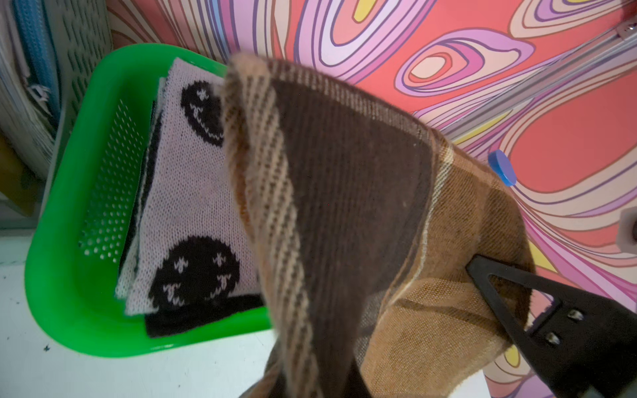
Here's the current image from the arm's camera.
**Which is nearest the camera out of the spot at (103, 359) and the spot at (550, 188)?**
the spot at (103, 359)

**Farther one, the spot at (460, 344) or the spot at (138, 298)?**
the spot at (460, 344)

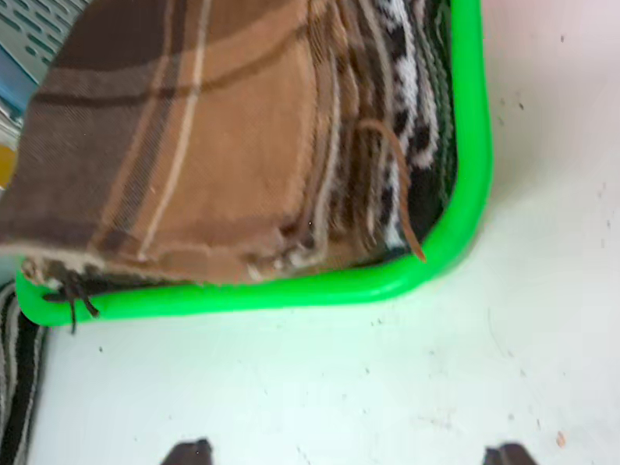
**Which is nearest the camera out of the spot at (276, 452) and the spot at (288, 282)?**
the spot at (288, 282)

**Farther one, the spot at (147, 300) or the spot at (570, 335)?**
the spot at (147, 300)

